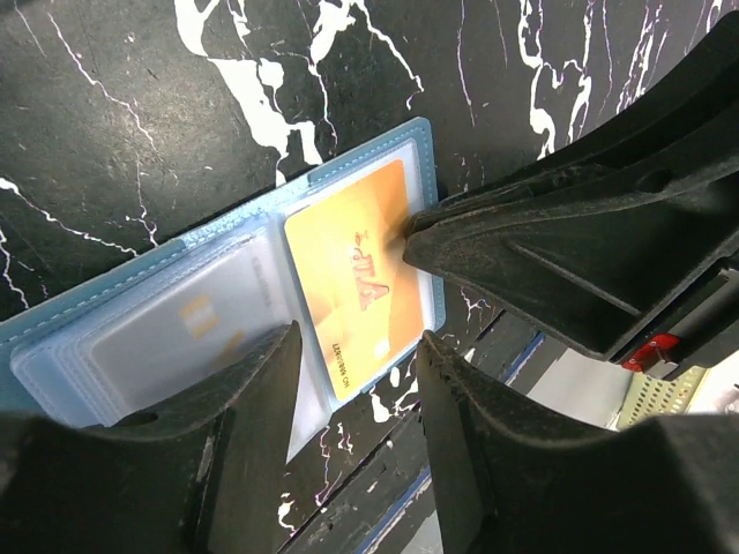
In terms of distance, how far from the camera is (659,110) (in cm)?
13.9

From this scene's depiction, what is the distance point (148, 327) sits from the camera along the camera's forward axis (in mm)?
121

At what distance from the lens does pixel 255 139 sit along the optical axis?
0.415 feet

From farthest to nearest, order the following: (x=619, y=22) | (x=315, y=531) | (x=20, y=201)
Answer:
1. (x=619, y=22)
2. (x=315, y=531)
3. (x=20, y=201)

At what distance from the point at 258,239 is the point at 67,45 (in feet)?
0.21

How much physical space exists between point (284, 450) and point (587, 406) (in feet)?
1.81

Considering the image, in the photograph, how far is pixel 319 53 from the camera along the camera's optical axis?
13.0 cm

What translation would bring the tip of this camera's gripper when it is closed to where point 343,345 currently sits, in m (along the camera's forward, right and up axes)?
(0.027, -0.005, -0.007)

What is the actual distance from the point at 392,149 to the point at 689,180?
0.09 meters

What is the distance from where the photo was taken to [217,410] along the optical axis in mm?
80

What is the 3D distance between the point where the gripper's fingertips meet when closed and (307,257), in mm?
31

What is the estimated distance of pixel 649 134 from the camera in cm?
14.0

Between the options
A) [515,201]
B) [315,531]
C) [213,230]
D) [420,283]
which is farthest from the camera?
[315,531]

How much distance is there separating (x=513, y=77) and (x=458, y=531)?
0.19 metres

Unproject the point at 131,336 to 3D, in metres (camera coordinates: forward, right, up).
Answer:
(0.118, -0.061, -0.015)

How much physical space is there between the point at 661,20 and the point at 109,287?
1.172 ft

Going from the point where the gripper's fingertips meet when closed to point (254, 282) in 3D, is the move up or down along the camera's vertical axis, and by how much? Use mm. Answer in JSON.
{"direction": "up", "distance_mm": 18}

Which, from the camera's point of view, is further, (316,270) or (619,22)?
(619,22)

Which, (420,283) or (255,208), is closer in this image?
(255,208)

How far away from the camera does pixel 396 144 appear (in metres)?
0.16

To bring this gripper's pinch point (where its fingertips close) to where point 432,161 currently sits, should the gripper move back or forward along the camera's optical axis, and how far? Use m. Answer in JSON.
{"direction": "forward", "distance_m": 0.032}

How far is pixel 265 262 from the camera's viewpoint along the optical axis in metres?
0.14

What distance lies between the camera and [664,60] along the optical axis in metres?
0.32

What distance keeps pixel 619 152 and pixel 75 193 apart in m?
0.16

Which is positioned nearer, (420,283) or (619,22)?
(420,283)

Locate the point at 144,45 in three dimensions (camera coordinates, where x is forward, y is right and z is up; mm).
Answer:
(100, -48, 52)

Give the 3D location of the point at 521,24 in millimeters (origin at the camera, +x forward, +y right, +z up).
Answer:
(191, 68, 109)
